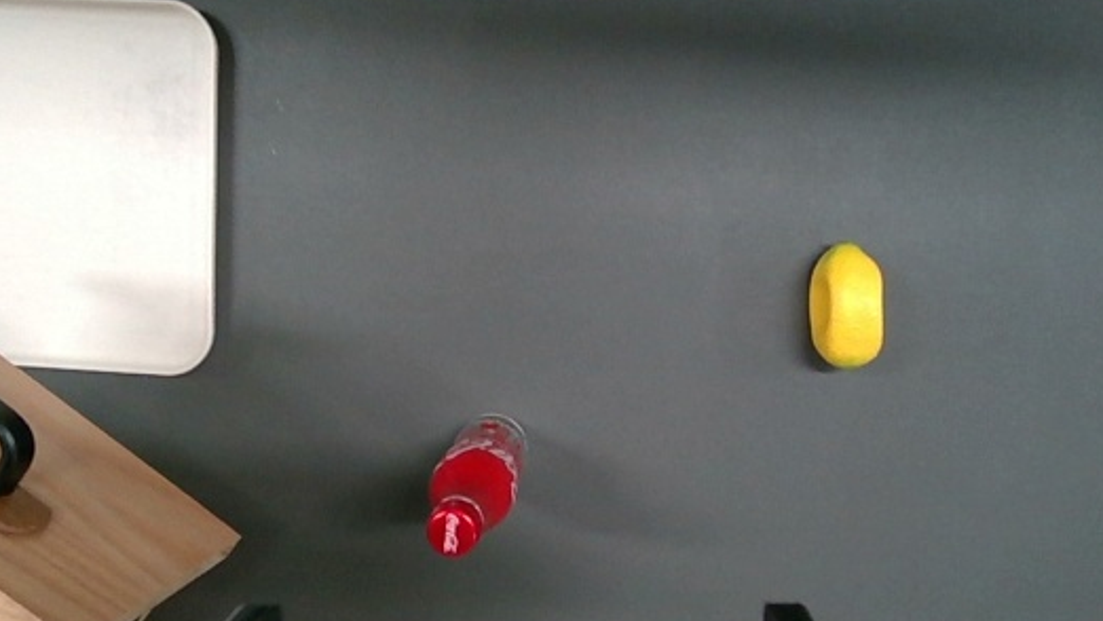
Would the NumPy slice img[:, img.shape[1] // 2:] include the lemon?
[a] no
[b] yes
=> [b]
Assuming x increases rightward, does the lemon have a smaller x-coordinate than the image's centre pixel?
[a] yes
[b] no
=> [b]
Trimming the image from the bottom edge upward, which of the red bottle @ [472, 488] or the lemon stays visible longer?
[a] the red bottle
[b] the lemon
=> [b]
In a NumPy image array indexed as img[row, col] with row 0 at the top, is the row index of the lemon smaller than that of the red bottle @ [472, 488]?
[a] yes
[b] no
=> [a]
